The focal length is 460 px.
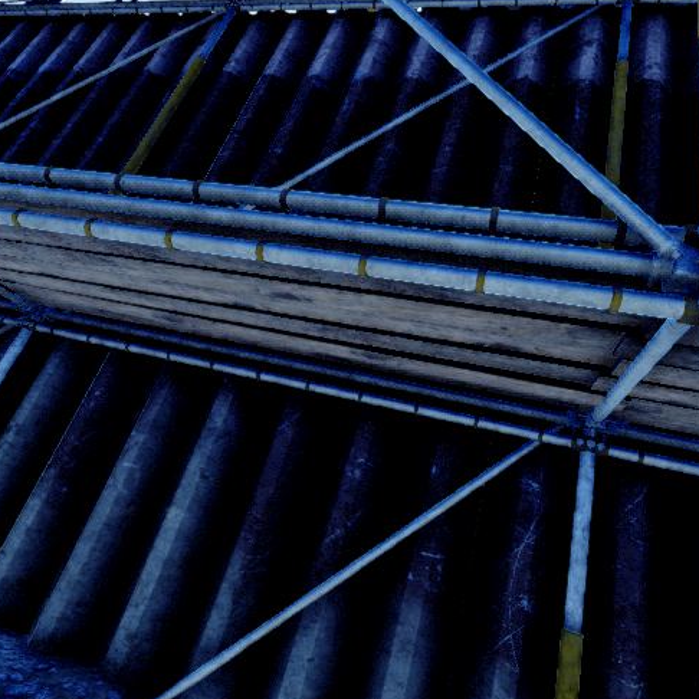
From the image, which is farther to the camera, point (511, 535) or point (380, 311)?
point (511, 535)

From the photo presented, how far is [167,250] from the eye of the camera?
210 cm

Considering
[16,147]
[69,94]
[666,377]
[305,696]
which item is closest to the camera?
[666,377]

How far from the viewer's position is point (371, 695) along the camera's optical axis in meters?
2.36

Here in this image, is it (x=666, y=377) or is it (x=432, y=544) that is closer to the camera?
(x=666, y=377)

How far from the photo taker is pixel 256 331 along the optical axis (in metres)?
2.69

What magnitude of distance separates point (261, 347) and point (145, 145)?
8.01ft

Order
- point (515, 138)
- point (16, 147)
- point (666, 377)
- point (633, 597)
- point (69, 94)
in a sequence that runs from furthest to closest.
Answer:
1. point (69, 94)
2. point (16, 147)
3. point (515, 138)
4. point (633, 597)
5. point (666, 377)

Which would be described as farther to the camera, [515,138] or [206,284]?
[515,138]

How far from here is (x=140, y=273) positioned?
245cm

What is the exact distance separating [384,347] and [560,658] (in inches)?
64.4

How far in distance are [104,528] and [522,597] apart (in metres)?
2.49

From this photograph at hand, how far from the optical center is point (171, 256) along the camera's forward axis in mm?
2145

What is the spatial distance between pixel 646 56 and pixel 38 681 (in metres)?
5.86

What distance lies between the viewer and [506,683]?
219 cm

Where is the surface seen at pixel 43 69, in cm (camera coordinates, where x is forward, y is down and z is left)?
(556, -330, 357)

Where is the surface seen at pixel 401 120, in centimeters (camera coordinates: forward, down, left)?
(381, -196, -45)

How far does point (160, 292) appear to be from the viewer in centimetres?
264

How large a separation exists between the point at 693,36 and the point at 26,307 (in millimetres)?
5893

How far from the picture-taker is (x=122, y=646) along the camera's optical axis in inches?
106

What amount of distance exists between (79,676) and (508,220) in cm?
307

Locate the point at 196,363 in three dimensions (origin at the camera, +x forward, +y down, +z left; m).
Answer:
(3.19, 0.08, 1.02)

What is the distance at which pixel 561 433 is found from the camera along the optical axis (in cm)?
264
